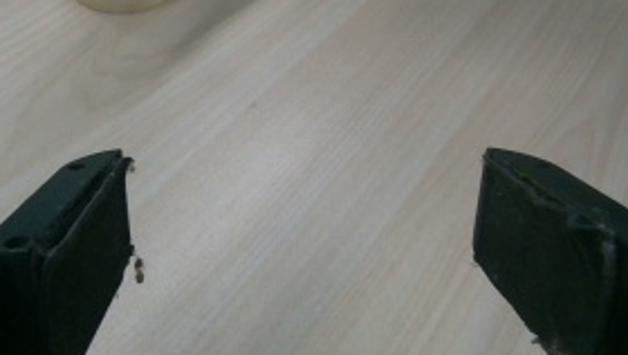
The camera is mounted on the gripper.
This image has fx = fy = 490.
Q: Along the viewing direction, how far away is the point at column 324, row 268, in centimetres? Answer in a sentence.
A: The point at column 324, row 268 is at a depth of 19 centimetres.
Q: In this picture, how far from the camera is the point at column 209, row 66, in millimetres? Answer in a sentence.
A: The camera is separated from the point at column 209, row 66 by 232 millimetres.
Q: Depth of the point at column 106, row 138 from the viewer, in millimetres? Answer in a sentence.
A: Relative to the camera, the point at column 106, row 138 sits at a depth of 203 millimetres.
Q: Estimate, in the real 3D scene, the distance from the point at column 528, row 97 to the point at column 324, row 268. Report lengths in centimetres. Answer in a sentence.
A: As the crow flies, the point at column 528, row 97 to the point at column 324, row 268 is 14 centimetres.
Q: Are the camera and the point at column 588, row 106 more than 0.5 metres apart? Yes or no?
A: no
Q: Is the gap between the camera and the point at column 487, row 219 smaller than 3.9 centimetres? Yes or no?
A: no
